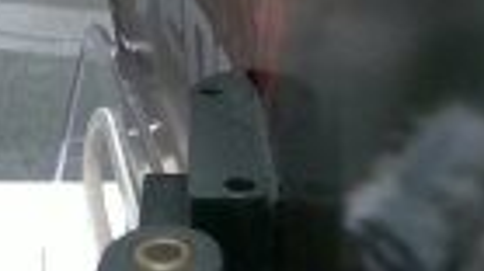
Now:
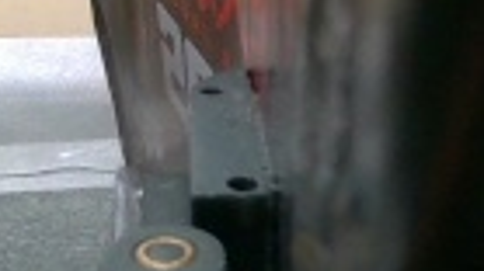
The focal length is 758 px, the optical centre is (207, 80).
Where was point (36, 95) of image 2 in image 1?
out of view
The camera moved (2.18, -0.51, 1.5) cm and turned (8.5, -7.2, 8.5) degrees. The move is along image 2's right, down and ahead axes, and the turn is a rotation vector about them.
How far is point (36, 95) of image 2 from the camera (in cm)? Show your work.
In image 1: out of view, so can't triangulate
Depth: about 200.4 cm
